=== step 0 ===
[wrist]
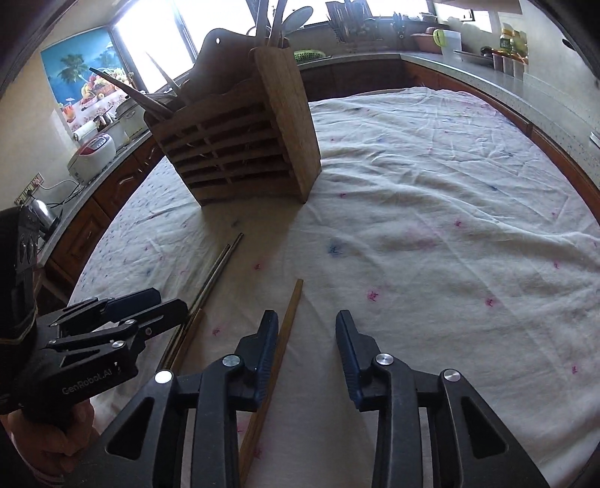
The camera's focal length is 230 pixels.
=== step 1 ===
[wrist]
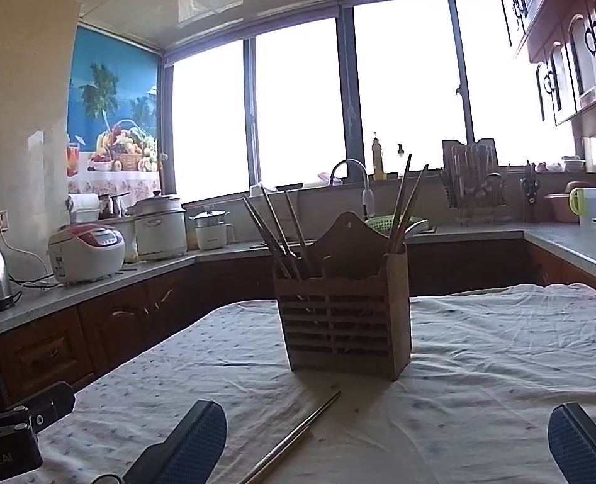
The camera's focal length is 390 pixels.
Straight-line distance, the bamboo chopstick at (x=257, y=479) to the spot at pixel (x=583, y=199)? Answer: 55.9 in
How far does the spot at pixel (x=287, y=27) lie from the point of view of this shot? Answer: 89.5 in
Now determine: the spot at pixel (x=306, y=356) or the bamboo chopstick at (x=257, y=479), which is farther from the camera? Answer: the spot at pixel (x=306, y=356)
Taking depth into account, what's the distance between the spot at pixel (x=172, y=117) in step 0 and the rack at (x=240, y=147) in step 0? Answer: 3.0 in
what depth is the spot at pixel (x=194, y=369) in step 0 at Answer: 5.0 in
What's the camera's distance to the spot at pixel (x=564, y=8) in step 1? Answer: 39.5 in
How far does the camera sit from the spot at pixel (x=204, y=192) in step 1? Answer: 102.1 in
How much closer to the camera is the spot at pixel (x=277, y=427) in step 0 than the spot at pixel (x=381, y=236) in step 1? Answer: 13.8 in
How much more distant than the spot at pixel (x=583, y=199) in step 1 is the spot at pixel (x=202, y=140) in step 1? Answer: 56.6 in
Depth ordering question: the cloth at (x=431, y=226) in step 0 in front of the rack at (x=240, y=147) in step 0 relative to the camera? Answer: yes
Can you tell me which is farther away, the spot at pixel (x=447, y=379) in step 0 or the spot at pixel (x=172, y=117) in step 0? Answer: the spot at pixel (x=172, y=117) in step 0
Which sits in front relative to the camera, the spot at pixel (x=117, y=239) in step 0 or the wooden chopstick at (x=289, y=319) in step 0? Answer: the wooden chopstick at (x=289, y=319) in step 0
